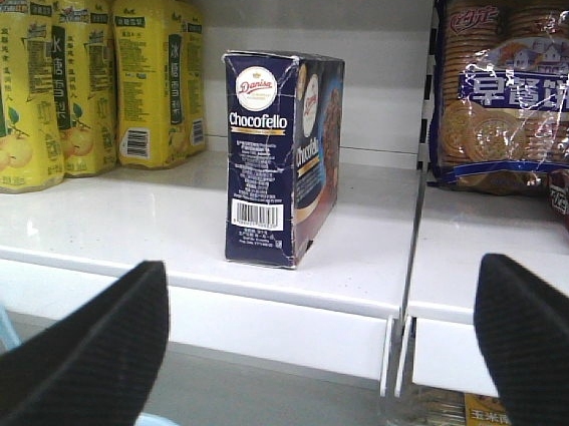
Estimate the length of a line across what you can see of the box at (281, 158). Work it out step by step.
Actual span ≈ 12.0 cm
Endpoints: (279, 266), (284, 52)
Span in pixels = √((284 - 279)² + (266 - 52)²) = 214 px
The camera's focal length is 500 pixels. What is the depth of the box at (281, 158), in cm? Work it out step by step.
Distance from the camera = focal length · actual span / span in pixels = 500 · 12.0 / 214 = 28.0 cm
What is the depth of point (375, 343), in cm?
24.8
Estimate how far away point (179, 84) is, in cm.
52.7
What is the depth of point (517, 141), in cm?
44.4
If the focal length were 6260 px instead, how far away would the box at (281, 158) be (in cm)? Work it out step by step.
Distance from the camera = focal length · actual span / span in pixels = 6260 · 12.0 / 214 = 351.0 cm
